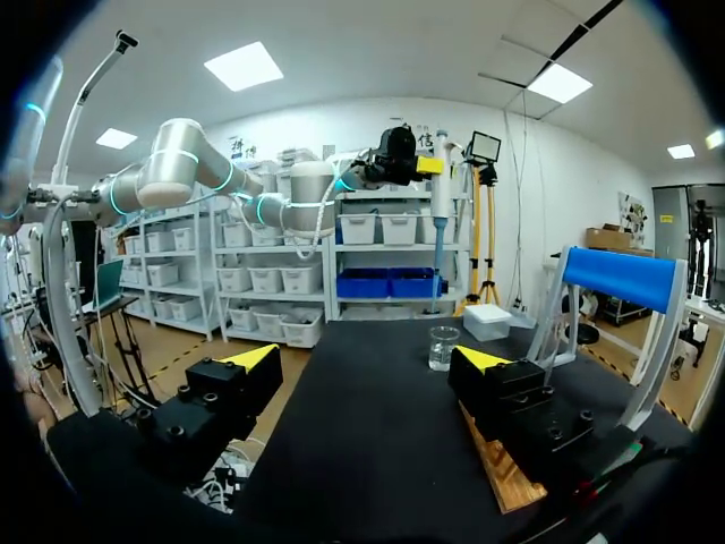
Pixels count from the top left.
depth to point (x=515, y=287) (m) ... 2.379
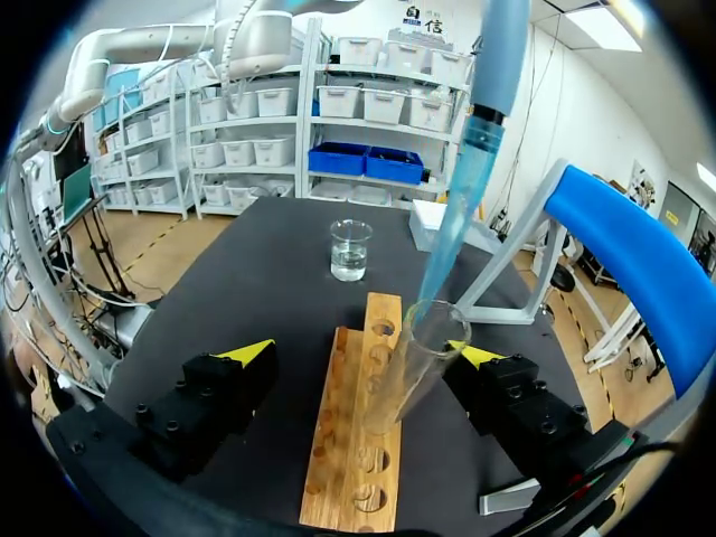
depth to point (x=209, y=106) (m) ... 1.397
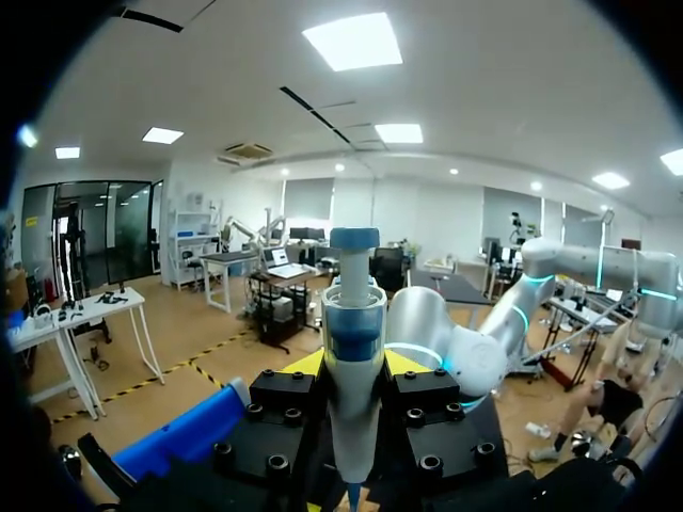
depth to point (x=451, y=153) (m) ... 3.094
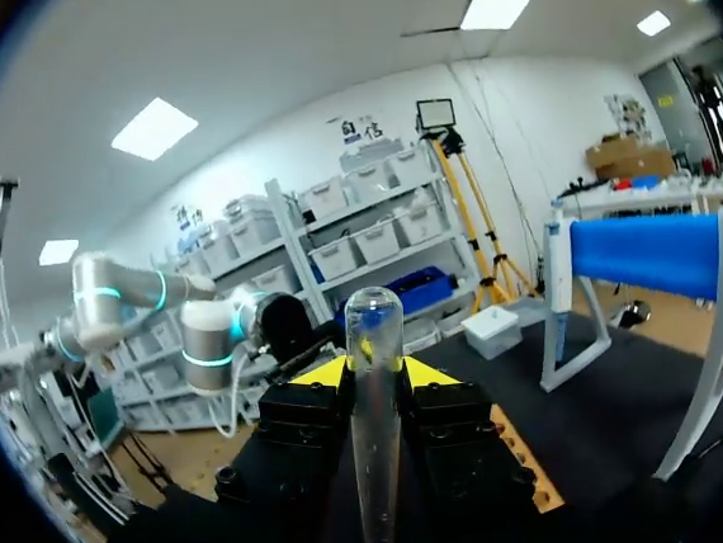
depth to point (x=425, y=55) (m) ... 1.946
